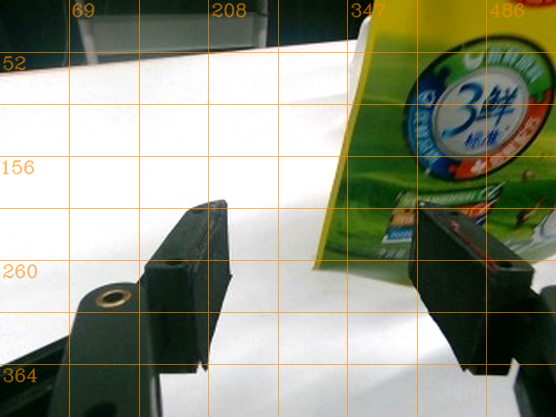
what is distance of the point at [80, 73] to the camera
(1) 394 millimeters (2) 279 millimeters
1

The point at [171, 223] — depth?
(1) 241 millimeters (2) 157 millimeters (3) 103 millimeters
1

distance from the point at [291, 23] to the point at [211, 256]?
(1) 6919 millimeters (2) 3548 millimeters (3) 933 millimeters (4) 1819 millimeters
4

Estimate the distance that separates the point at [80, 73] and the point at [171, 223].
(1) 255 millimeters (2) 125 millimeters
1

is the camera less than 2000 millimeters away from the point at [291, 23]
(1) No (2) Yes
2

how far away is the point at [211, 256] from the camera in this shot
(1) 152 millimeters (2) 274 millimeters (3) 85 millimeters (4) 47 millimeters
3

